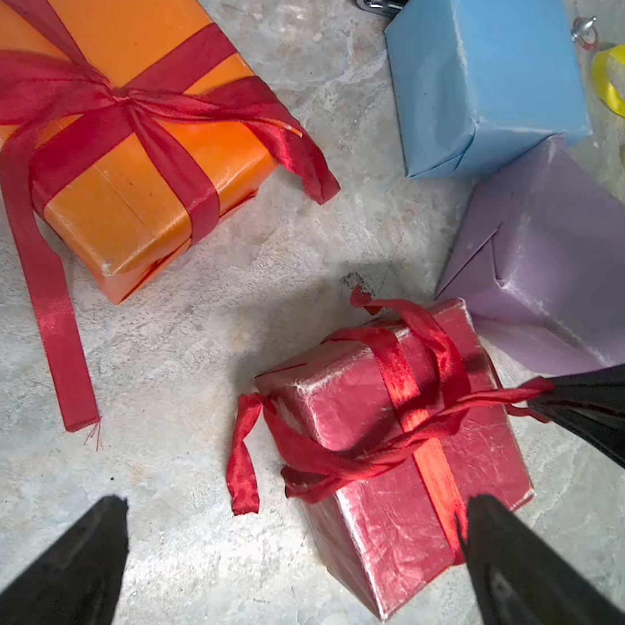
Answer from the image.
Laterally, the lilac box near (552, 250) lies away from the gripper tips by 0.190 meters right.
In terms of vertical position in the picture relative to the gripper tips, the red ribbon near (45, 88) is further up.
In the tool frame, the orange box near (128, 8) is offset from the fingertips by 0.088 meters left, 0.124 meters up and 0.180 meters forward.
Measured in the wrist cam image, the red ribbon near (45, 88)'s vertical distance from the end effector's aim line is 0.089 meters up.
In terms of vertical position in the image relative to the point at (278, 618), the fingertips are further up.
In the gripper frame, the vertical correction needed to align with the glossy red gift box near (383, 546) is 0.121 meters down.
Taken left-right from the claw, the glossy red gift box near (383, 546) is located 0.048 meters right.
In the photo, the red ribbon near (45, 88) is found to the left of the gripper.
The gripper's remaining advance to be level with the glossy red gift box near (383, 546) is 0.065 meters.
